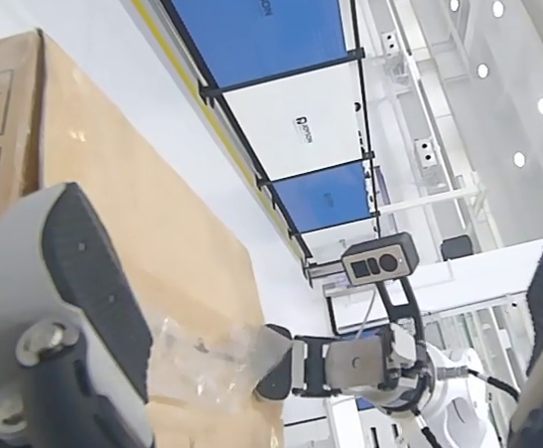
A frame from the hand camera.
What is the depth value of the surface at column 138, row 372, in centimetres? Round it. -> 10
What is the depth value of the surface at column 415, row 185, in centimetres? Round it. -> 648
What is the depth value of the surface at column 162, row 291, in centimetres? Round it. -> 26
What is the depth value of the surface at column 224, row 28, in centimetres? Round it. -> 276
